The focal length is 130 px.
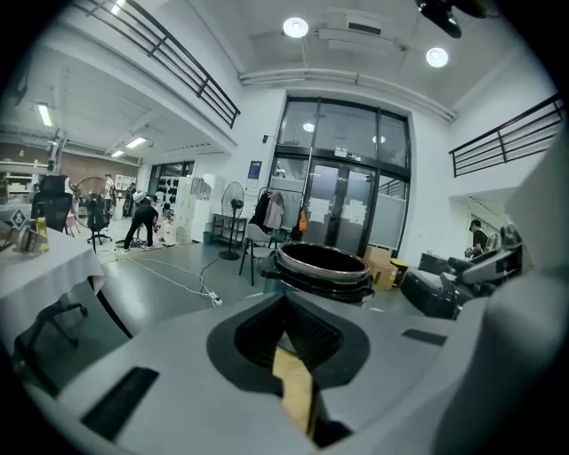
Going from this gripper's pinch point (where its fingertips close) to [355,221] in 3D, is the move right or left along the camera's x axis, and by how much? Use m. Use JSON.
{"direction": "right", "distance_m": 1.697}

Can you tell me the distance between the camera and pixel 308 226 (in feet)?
10.49

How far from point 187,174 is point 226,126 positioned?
2.31m

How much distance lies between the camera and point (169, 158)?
11.771 ft

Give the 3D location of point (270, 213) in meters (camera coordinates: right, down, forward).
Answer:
(-0.253, -0.290, 2.770)

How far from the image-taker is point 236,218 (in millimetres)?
2923

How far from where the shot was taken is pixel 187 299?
43.38 inches

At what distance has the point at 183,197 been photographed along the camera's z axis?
303.5cm

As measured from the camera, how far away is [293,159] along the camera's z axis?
3178 mm

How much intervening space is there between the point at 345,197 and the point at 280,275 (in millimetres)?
3204

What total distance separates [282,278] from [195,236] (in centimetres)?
346.6

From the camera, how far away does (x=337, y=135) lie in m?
2.90

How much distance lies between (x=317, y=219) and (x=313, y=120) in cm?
267.6

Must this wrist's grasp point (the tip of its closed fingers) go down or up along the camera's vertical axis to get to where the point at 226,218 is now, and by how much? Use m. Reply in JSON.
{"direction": "up", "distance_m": 0.282}

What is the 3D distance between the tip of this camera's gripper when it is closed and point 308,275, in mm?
113

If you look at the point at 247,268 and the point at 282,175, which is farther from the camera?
the point at 282,175

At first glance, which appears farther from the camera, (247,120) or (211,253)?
(247,120)

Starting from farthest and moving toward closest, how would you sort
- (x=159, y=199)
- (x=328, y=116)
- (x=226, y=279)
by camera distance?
(x=159, y=199) → (x=328, y=116) → (x=226, y=279)

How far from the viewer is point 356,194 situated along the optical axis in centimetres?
289.1

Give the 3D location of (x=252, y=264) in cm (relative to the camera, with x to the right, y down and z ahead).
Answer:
(-40.3, 48.2, 169.9)

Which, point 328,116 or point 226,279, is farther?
point 328,116

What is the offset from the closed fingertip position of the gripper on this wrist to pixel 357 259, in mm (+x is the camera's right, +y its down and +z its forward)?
(186, 31, 207)

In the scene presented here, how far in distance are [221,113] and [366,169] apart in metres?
3.78

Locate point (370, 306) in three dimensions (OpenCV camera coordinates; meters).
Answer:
(1.297, 1.169, 1.620)

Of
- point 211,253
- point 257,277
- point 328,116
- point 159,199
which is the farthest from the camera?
point 159,199

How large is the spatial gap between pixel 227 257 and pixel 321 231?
2.15m

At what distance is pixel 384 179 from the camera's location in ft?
9.01
